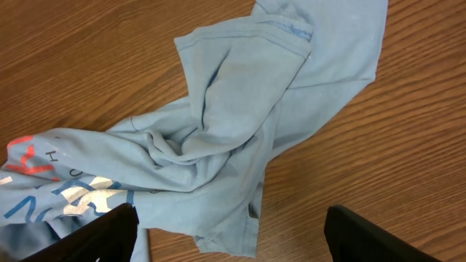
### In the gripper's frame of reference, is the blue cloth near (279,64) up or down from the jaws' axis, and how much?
2.7 cm up.

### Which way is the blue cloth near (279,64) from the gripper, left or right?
Right.

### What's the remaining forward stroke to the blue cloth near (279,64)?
20.8 cm.

